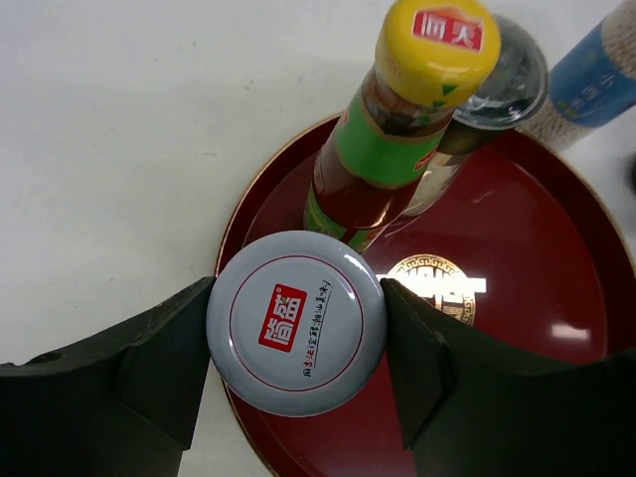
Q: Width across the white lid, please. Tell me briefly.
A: It measures about 5.9 centimetres.
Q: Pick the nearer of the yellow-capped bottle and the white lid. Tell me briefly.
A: The yellow-capped bottle is in front.
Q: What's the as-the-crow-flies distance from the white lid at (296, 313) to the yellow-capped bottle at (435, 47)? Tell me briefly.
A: Looks like 8.9 centimetres.
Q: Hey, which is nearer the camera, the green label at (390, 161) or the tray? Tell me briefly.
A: The closer one is the green label.
